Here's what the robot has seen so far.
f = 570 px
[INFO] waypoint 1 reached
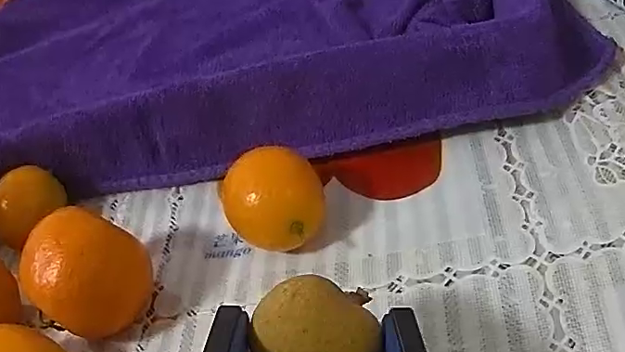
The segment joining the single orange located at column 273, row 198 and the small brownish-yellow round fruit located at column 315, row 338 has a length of 6.9 centimeters.
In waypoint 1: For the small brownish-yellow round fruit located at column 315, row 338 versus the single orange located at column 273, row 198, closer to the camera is the small brownish-yellow round fruit.
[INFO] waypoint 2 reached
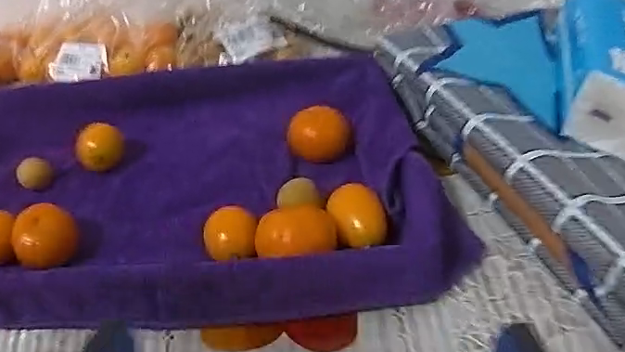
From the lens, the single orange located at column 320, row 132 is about 37.7 centimeters away.
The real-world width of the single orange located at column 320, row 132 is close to 4.3 centimeters.
